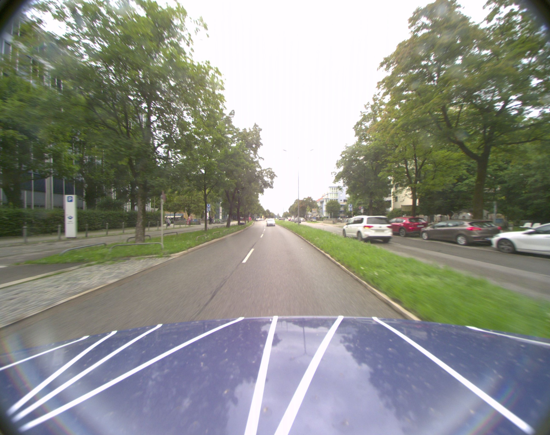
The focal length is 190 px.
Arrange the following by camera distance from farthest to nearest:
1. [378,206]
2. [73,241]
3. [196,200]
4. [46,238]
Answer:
[196,200]
[378,206]
[46,238]
[73,241]

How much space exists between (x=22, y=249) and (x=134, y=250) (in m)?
5.31

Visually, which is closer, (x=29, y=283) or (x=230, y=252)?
(x=29, y=283)

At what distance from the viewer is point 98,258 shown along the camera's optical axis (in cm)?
726

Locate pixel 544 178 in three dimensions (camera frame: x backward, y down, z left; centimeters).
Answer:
(-2218, -470, -3085)

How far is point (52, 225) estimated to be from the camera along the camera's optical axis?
50.0 feet

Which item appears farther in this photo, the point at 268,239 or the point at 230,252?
the point at 268,239

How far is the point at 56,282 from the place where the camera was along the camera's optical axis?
5238 millimetres

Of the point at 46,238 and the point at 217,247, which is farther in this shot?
the point at 46,238

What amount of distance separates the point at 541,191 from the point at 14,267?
43357 mm

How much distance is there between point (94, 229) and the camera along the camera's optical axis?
18.7 meters

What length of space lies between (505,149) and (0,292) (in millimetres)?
25314

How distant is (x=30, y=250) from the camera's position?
8795 mm

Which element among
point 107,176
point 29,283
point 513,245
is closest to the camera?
point 29,283

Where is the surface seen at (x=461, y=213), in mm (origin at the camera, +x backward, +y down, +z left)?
(-23234, -771, -22300)

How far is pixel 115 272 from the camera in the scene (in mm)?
6286

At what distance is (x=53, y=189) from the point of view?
22.8 metres

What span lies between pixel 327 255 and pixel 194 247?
6999mm

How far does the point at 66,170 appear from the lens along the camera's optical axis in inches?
602

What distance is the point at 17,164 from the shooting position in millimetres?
14162

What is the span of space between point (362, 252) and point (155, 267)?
7545mm

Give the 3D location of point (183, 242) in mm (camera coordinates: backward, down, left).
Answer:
(-12269, 1455, 5918)

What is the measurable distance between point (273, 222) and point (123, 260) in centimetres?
2996
